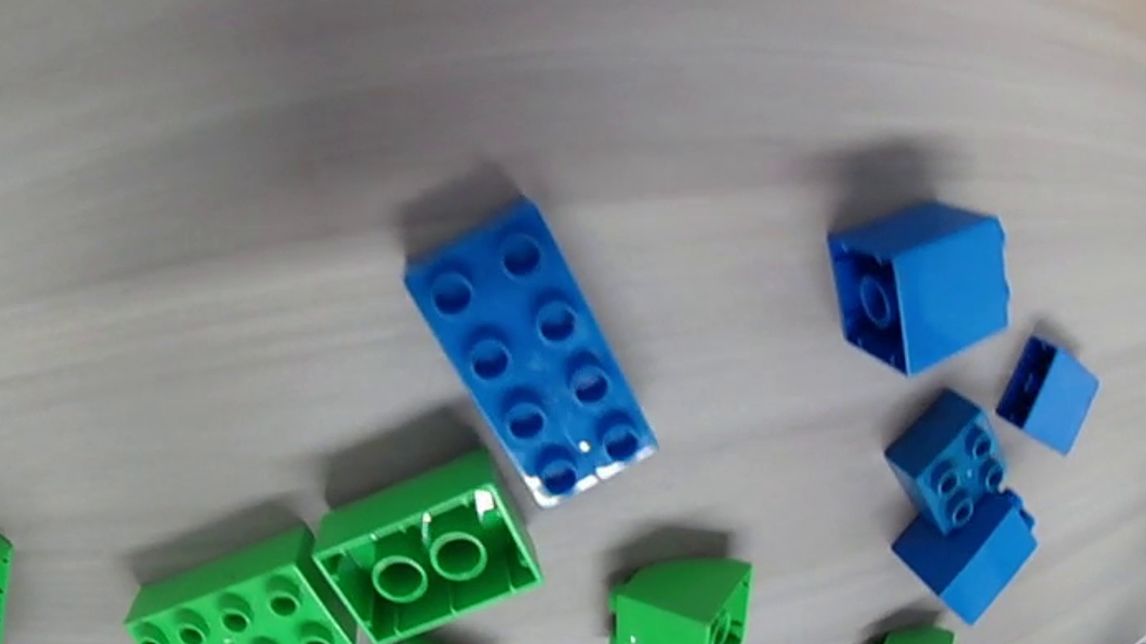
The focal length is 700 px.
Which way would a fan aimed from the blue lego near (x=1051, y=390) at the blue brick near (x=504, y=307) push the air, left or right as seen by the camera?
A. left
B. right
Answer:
A
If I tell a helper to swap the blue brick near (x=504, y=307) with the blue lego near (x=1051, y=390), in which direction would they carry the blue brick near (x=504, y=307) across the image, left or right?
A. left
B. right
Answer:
B
